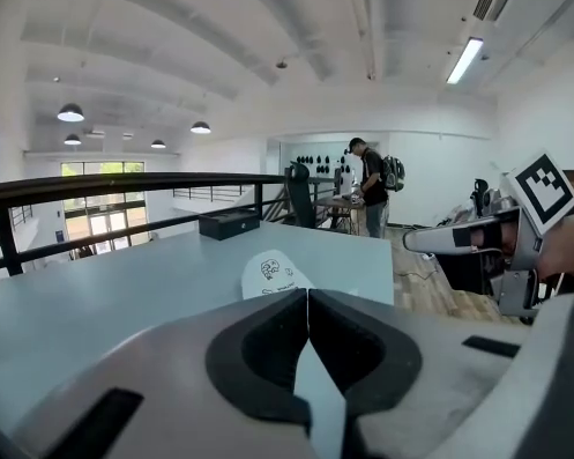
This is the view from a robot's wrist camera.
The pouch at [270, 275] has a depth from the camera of 0.34 m.
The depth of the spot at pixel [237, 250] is 0.60 m.
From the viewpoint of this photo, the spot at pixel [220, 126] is 5.11 m away.
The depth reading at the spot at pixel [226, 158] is 5.29 m.
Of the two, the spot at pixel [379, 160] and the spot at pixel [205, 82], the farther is the spot at pixel [205, 82].
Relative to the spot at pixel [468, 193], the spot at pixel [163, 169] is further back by 2.59 m.
